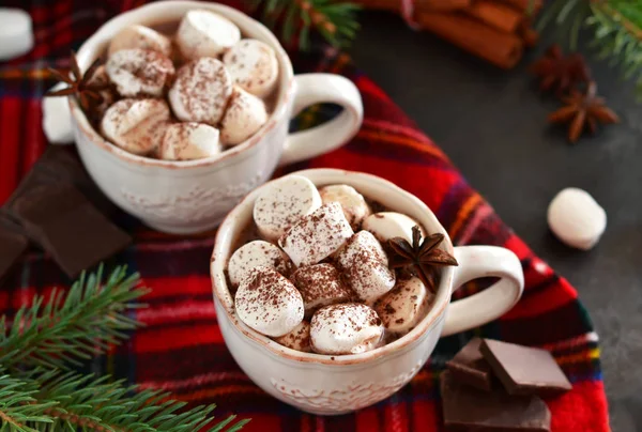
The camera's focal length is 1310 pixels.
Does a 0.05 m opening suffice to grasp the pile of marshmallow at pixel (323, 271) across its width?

No.

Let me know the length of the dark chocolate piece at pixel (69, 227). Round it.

0.05 m.

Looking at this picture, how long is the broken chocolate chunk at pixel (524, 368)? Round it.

0.04 m.

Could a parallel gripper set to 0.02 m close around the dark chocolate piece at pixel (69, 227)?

No.

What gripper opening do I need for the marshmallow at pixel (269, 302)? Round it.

0.03 m.

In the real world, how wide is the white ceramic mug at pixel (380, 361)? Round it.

0.10 m.

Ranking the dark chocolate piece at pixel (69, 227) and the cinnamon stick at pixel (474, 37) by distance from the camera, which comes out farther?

The cinnamon stick.

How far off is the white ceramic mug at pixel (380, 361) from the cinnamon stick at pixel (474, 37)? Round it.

0.28 m.

